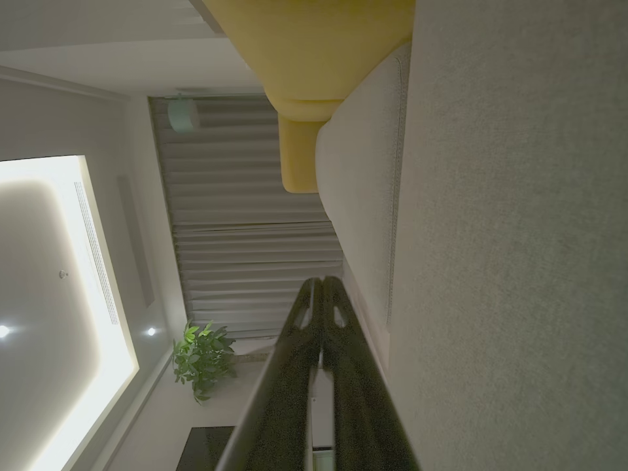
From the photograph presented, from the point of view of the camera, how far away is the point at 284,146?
2836mm

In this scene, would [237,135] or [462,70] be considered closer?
[462,70]

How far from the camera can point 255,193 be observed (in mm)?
3843

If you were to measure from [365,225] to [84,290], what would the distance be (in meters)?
3.103

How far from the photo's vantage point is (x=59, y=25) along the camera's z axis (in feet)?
5.312

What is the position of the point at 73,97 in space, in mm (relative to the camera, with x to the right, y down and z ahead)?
(-2055, -1183, 2811)

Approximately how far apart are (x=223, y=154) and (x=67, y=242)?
1.757m

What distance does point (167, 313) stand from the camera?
13.777ft

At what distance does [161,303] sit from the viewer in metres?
4.150

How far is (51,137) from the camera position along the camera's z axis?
2540 millimetres

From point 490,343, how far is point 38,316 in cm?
310.4

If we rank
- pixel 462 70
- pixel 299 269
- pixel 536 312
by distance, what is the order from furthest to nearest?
pixel 299 269
pixel 462 70
pixel 536 312

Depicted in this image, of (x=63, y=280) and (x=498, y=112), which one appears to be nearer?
(x=498, y=112)

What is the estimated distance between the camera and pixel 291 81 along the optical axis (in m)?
1.071

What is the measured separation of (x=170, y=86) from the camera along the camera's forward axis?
298.0cm

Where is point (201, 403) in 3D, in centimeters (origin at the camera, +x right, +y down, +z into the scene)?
(-116.5, 174.6, 320.8)

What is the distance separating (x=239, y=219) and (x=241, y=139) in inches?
36.03

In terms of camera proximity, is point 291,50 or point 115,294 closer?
point 291,50

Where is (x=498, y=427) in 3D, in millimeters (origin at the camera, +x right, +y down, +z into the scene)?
(108, 112, 175)

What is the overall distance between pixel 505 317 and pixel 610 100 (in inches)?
4.37

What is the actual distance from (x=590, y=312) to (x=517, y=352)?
51mm

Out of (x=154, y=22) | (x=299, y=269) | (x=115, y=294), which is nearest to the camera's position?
(x=154, y=22)

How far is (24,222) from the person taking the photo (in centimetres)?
227.4
